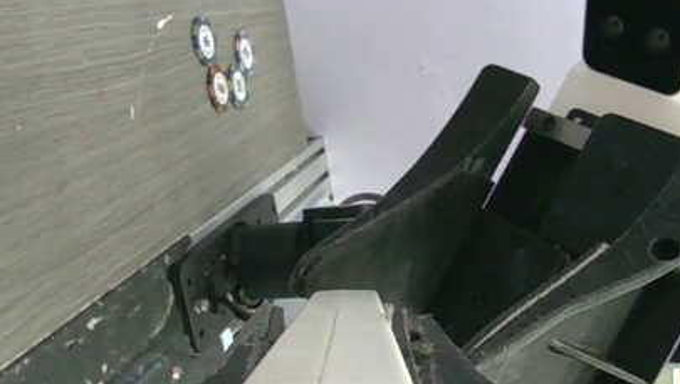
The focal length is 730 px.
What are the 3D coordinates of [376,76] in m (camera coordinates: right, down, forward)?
(0.043, -0.133, 0.845)

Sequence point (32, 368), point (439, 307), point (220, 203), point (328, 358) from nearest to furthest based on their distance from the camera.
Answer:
point (328, 358) → point (439, 307) → point (32, 368) → point (220, 203)

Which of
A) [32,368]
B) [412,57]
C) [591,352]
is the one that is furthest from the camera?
[412,57]

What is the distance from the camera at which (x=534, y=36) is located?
79.3 centimetres

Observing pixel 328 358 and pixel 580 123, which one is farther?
pixel 580 123

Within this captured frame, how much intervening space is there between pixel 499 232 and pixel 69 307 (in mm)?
255

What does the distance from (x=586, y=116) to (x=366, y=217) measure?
0.102m

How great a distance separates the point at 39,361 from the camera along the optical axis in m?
0.374

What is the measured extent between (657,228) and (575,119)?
7.2cm

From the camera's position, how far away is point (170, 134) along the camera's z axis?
531mm

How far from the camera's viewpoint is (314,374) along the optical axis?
7.7cm

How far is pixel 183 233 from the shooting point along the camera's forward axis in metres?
0.539

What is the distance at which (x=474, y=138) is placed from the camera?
25.8 cm

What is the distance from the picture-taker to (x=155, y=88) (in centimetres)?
51.6

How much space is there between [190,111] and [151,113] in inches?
2.30

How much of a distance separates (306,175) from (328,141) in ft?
0.246

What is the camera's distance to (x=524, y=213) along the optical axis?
26.8 cm

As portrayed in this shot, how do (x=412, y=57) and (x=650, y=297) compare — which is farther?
(x=412, y=57)

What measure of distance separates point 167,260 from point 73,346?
0.117 m

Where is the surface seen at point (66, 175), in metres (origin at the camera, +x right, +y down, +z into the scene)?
(-0.154, -0.009, 0.414)

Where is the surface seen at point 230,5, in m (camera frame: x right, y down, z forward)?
(-0.097, -0.166, 0.661)

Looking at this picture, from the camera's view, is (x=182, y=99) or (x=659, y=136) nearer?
(x=659, y=136)

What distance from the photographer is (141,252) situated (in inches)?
18.91
